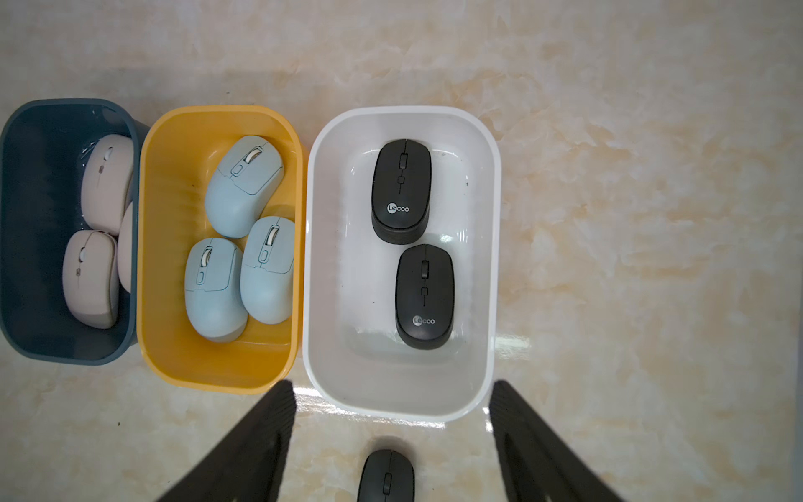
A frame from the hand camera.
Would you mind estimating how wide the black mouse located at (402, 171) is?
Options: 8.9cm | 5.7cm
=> 5.7cm
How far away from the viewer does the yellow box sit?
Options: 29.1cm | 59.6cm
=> 29.1cm
